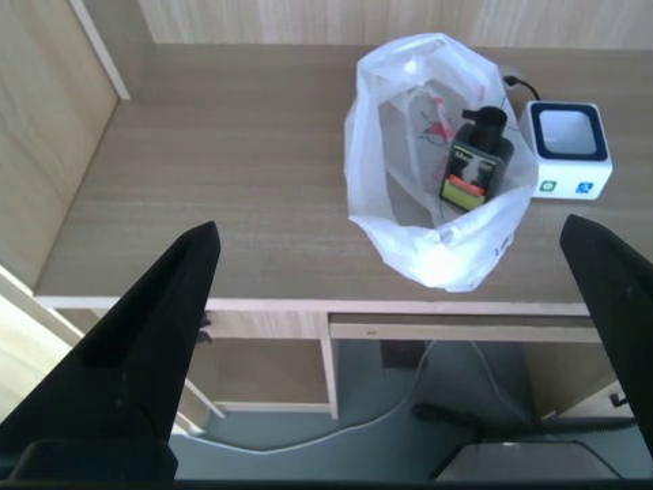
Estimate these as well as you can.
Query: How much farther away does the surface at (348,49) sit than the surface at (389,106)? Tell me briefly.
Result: Depth difference is 3.8 in.
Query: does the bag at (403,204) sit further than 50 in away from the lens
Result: Nope.
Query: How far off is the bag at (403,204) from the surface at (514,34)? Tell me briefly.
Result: approx 15.1 in
